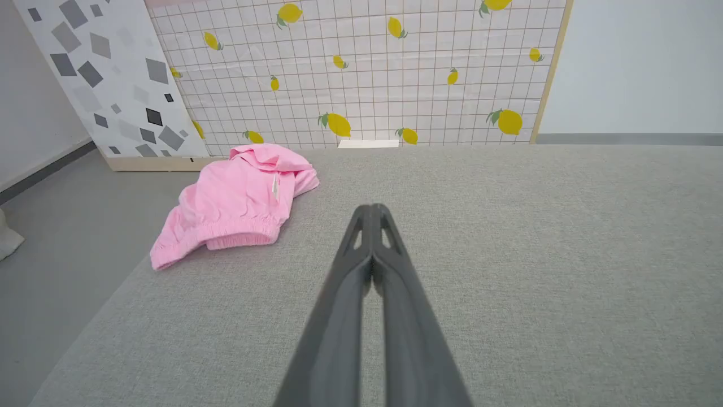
Is the spot at pixel (278,91) in excess of 420 millimetres from the lens?
A) Yes
B) No
=> A) Yes
How far away does the spot at pixel (436,221) sit from the point where this was shot?
A) 668 millimetres
B) 312 millimetres
=> B) 312 millimetres
If I'm looking through this camera, how far away is the spot at pixel (564,53)?
A) 393 millimetres
B) 927 millimetres
C) 604 millimetres
D) 256 millimetres
=> B) 927 millimetres
Figure out whether the spot at pixel (113,113) or the spot at pixel (499,84) is nearer the camera.
A) the spot at pixel (499,84)
B) the spot at pixel (113,113)
=> A) the spot at pixel (499,84)
What depth does the camera see the spot at pixel (540,95) at?
A) 856 millimetres
B) 508 millimetres
=> A) 856 millimetres
Give me the range from the camera to the spot at pixel (593,28).
A) 1643 millimetres
B) 875 millimetres
C) 3085 millimetres
=> B) 875 millimetres
Taking depth into account, what's the distance between the spot at pixel (499,84) and the spot at pixel (593,28)?
A) 402 millimetres
B) 830 millimetres
=> A) 402 millimetres
